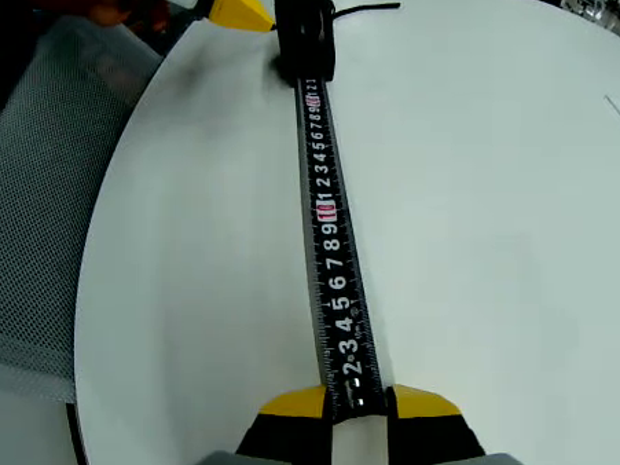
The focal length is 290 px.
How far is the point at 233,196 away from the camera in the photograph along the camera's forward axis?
0.598 feet

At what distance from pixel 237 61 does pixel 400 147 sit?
8.57 inches

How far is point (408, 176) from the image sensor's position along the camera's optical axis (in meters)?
0.17

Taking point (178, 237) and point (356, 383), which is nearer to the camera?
point (356, 383)

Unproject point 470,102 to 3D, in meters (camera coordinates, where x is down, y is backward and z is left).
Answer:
(-0.109, -0.192, -0.125)

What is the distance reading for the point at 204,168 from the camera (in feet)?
0.65

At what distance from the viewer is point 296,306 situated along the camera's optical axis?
0.14 meters

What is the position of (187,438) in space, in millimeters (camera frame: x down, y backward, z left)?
(108, -119, 73)

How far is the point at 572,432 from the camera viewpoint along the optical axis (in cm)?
7.8

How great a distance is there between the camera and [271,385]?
0.13m

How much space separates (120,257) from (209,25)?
1.332ft

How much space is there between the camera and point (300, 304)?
14.3 centimetres

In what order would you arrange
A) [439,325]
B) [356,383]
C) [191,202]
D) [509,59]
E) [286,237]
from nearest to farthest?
[356,383]
[439,325]
[286,237]
[191,202]
[509,59]

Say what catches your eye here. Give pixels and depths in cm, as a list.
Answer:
- numbered blade [327, 205]: 15.5 cm
- case [305, 26]: 18.2 cm

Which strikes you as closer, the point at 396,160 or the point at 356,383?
the point at 356,383

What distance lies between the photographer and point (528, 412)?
9.3cm

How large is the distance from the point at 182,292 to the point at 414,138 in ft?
0.58

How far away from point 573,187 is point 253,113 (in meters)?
0.25
